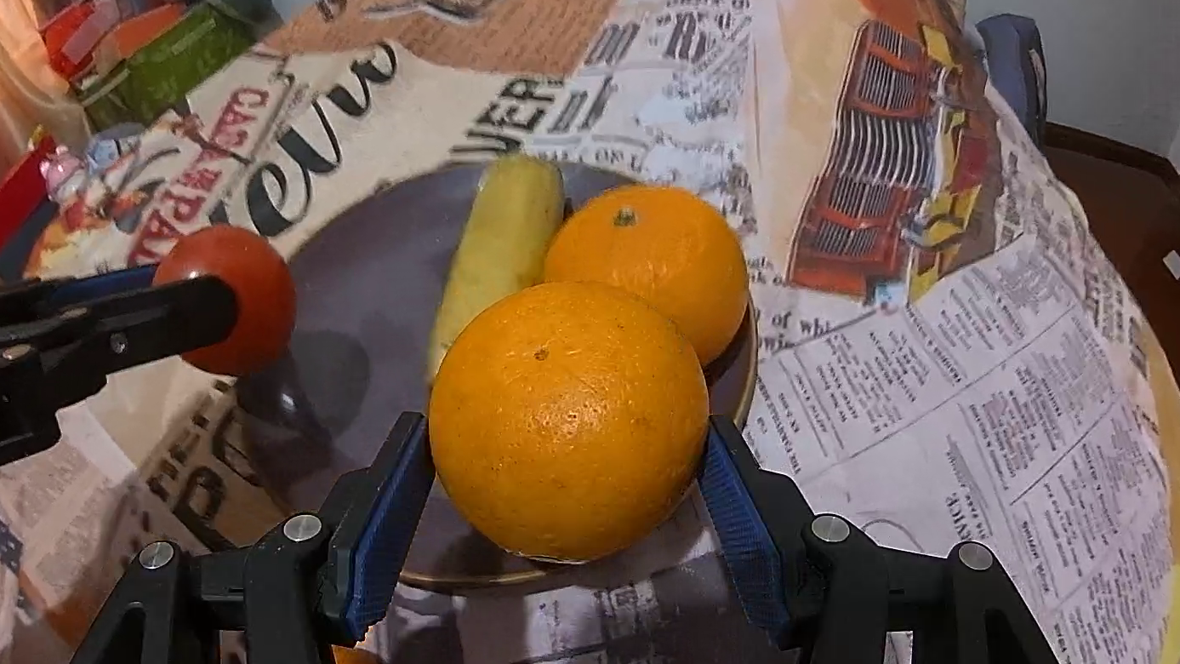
to bring the newspaper-print cloth @ (961, 372) to the plate @ (371, 276), closer to camera or farther from camera? -> farther
Toward the tomato @ (229, 253): must the newspaper-print cloth @ (961, 372) shift left or right in the frame? -> left
For the newspaper-print cloth @ (961, 372), the stationary target, which direction must the large orange @ (569, 403) be moved horizontally in the image? -> right
